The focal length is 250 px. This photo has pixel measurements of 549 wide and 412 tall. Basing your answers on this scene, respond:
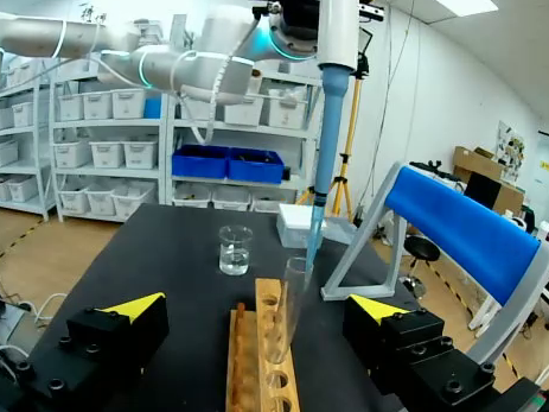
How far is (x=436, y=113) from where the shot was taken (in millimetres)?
2451

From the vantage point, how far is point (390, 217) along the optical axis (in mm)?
2736

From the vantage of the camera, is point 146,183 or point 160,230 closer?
point 160,230

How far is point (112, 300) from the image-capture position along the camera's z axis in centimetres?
34.0

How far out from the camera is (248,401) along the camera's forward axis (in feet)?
0.74

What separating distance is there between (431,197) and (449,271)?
2.42 metres

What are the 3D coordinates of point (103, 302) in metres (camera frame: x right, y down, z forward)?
(-0.289, 0.164, 0.331)

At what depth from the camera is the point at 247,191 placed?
7.358 ft

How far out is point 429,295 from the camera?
1.66 m

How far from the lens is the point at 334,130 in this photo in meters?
0.14

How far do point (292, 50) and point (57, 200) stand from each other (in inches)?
98.90

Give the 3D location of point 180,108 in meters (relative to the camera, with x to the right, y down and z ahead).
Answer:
(-0.715, -0.759, 1.742)

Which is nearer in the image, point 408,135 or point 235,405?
point 235,405

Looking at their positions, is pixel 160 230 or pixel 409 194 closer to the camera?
pixel 409 194

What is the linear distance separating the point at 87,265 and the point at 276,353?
1793 millimetres

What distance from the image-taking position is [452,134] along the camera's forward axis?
8.445ft

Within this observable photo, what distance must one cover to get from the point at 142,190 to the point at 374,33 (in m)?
2.79
